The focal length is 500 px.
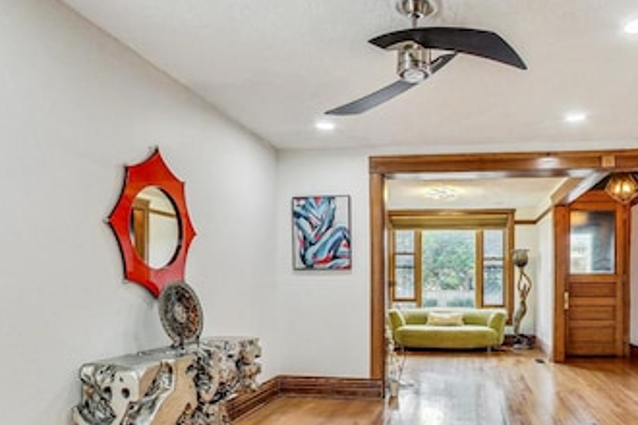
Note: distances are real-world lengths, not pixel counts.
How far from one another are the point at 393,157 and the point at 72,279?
9.99 feet

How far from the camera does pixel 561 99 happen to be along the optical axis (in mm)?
3458

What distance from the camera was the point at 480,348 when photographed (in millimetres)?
7562

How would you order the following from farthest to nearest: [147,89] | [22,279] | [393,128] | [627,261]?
[627,261] → [393,128] → [147,89] → [22,279]

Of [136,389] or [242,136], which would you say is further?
[242,136]

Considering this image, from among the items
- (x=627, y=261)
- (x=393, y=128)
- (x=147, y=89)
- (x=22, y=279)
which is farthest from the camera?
(x=627, y=261)

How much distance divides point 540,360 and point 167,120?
18.7 ft

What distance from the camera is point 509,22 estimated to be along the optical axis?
251cm

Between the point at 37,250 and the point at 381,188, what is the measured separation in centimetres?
309

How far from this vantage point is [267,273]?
500 cm

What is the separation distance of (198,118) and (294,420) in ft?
8.02

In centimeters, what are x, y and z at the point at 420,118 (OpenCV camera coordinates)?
(85, -74, 408)

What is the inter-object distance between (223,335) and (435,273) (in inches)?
229

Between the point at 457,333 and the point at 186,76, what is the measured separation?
5.62 meters

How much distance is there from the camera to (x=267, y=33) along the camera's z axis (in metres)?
2.92

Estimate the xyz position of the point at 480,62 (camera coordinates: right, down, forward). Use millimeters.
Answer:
(978, -875, 2969)

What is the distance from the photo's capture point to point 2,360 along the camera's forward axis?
2.37m

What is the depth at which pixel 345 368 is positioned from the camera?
4.84 m

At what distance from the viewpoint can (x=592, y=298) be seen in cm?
645

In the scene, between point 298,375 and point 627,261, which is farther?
point 627,261

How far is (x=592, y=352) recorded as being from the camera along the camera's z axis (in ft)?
20.7

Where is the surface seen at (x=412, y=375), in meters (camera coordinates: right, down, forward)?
(1.18, 2.05, 5.90)

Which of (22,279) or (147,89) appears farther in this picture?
(147,89)
